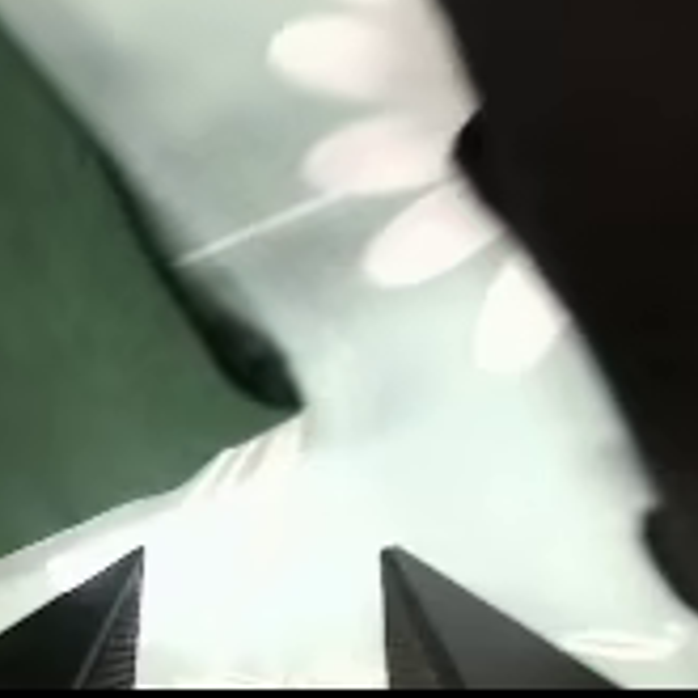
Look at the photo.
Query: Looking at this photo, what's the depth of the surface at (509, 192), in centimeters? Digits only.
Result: 18.9
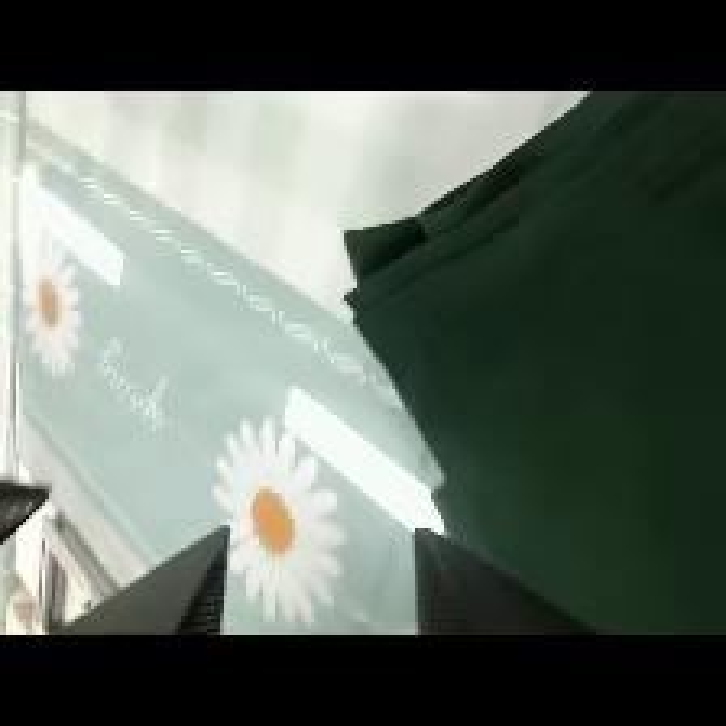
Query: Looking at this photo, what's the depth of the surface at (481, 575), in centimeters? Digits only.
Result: 16.0
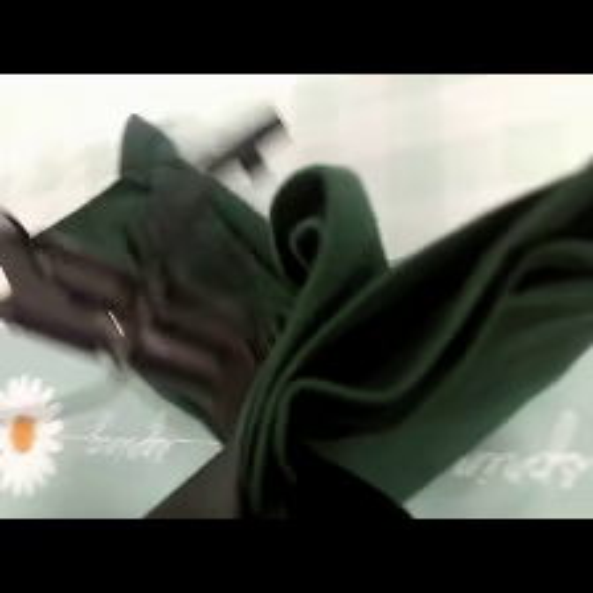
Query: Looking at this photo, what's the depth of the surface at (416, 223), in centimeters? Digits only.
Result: 42.5
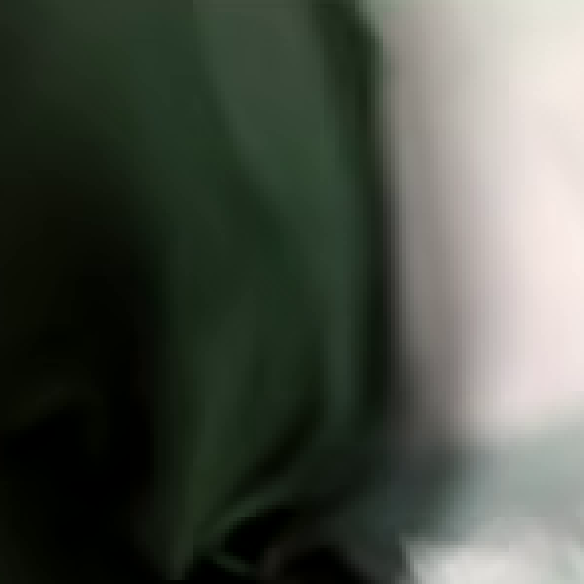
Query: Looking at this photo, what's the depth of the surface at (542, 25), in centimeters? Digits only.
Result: 11.5
